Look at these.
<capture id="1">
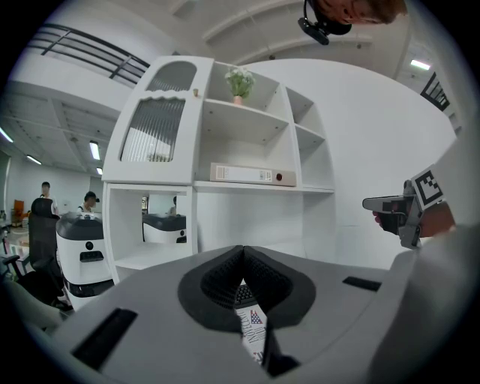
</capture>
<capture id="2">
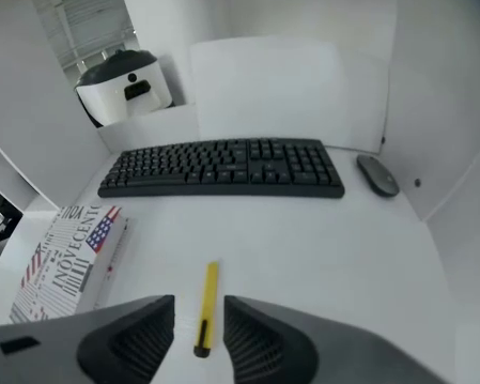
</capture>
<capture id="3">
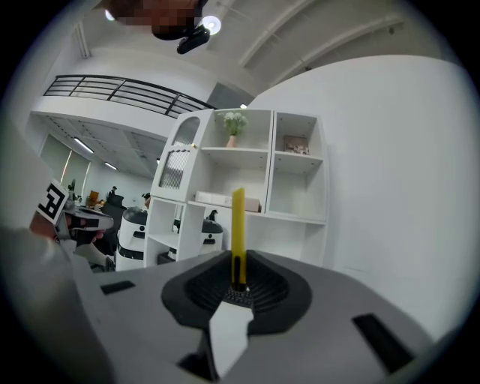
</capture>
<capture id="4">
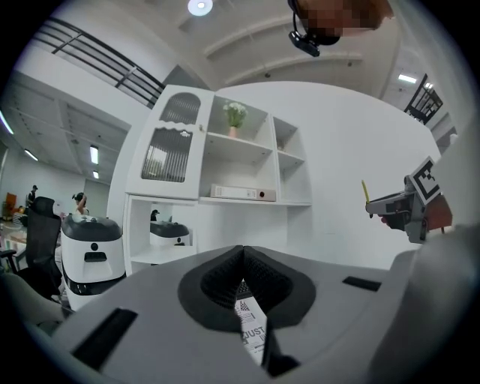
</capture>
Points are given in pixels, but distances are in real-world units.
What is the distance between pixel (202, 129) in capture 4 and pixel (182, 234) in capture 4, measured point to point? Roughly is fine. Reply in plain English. I'd say 112 centimetres.
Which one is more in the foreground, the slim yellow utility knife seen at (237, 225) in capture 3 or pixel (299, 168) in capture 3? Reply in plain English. Looks like the slim yellow utility knife seen at (237, 225) in capture 3.
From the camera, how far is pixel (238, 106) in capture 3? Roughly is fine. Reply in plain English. Depth: 330 centimetres.
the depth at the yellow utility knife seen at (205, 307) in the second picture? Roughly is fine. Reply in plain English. It's about 14 centimetres away.
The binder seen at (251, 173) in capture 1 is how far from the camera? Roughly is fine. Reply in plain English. About 37 centimetres.
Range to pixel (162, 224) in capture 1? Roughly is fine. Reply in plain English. It's about 88 centimetres away.
